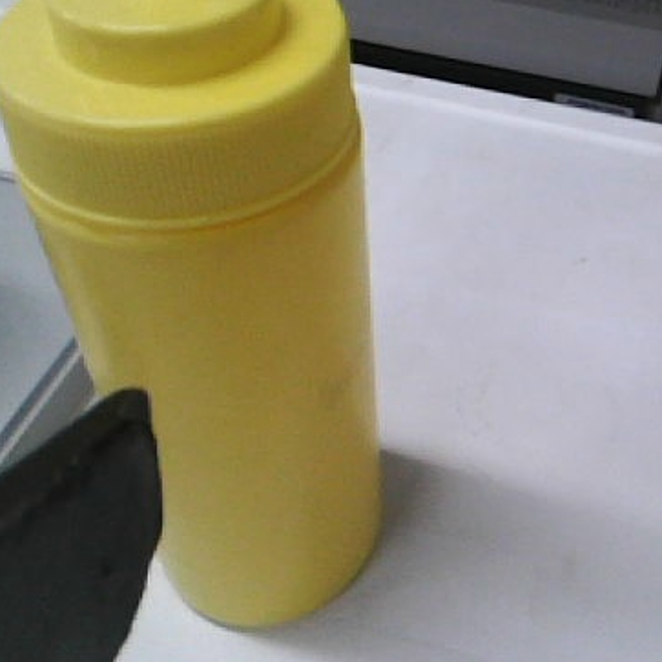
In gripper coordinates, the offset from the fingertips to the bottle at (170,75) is 5 cm left, 4 cm up and 4 cm forward.
